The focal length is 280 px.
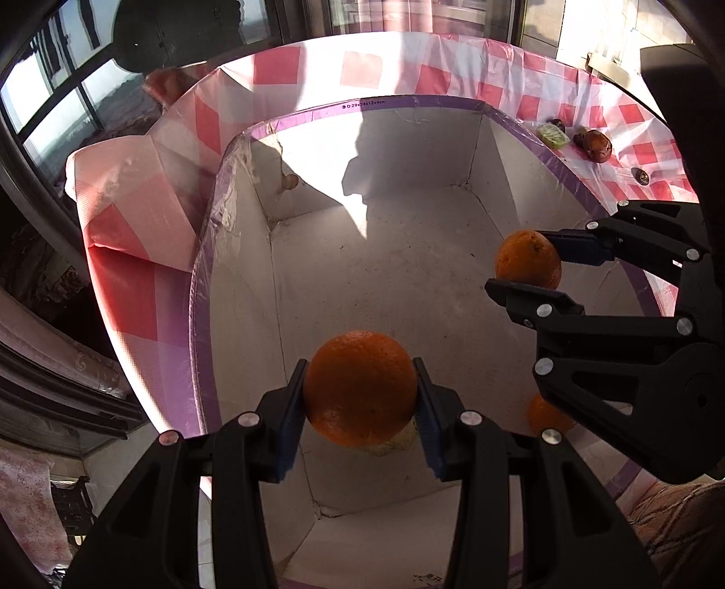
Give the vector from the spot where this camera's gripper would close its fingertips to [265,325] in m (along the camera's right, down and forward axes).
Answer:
(-0.074, -0.014, 0.075)

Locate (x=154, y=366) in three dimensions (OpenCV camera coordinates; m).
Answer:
(-0.092, 0.030, 0.097)

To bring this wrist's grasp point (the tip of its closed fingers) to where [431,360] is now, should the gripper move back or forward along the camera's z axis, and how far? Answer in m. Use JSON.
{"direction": "forward", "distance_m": 0.085}

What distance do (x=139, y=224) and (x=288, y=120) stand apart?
0.162m

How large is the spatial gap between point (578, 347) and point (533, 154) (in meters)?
0.187

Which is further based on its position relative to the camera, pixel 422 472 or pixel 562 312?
pixel 422 472

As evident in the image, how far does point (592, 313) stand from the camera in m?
0.164

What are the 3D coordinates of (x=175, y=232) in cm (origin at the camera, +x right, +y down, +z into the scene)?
(-9.9, -3.5, 12.2)

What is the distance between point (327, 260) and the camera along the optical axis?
0.265 m

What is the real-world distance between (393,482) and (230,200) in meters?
0.236

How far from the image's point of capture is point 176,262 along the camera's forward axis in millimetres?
121

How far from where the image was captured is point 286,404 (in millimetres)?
84

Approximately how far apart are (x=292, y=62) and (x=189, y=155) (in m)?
0.206

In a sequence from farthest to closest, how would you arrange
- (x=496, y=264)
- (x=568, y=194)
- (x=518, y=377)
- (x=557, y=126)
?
(x=557, y=126) > (x=518, y=377) > (x=568, y=194) > (x=496, y=264)

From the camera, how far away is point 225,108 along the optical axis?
9.13 inches

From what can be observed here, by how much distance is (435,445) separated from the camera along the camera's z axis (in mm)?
70

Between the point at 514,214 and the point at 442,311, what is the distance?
12.7 centimetres

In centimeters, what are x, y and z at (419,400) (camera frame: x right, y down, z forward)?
(2.1, 3.6, 9.4)

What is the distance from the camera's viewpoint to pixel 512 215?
0.244 m

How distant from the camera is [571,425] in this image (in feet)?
0.504

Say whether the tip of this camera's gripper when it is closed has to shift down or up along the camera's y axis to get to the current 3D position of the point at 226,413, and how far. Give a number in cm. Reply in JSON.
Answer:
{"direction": "down", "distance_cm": 1.9}

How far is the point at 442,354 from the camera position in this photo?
217mm

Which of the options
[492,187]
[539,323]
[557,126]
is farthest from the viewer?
[557,126]

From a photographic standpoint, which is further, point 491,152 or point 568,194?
point 491,152

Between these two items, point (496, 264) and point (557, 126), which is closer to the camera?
point (496, 264)

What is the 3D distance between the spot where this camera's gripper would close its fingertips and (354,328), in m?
0.102

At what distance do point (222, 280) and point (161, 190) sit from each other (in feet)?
0.214
